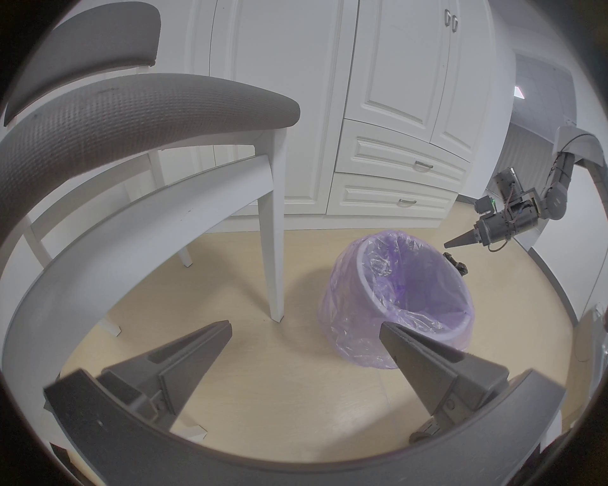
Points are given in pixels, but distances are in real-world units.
Measured point to point, the point at (337,214) and the point at (449,189) are 25.6 in apart.
The actual distance between the point at (380,157) and the point at (405,123) is close to 6.4 in.
In the comparison between the point at (337,214) and the point at (380,157), the closer to the camera is the point at (380,157).
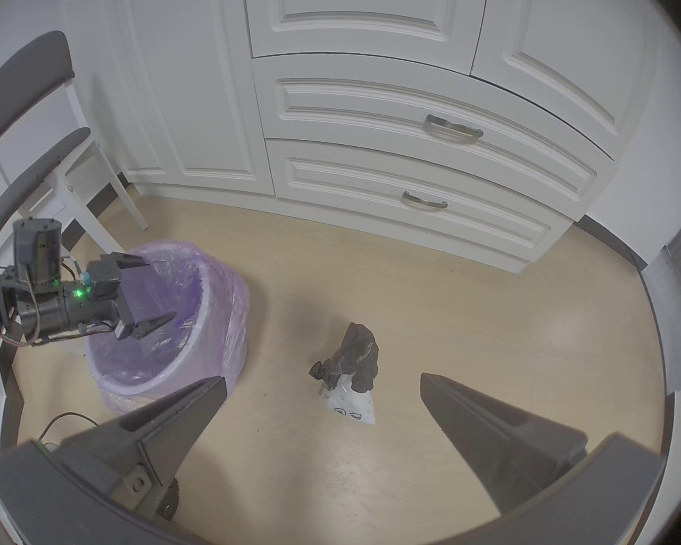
Measured point to point, the point at (257,129) and the point at (292,175) are 5.8 in apart.
The actual distance between the point at (242,416) and the point at (159,191) is close to 36.2 in.
In the comparison between the point at (257,129) and the point at (242,416), the closer to the camera is the point at (242,416).
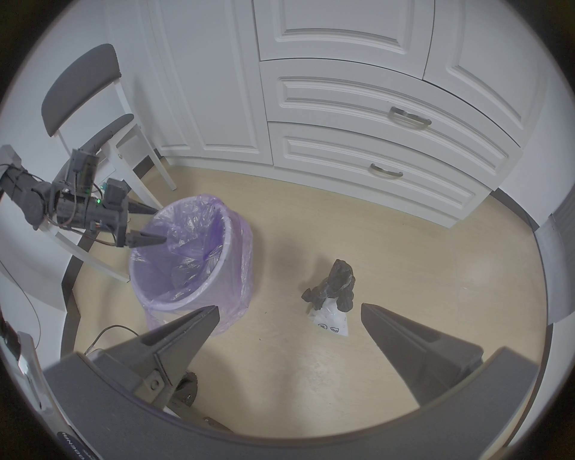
Measured point to point, the point at (320,251) and the point at (365,128) are 14.8 in apart.
The actual distance between the point at (165,267) and the point at (343,220) is close to 21.8 in.
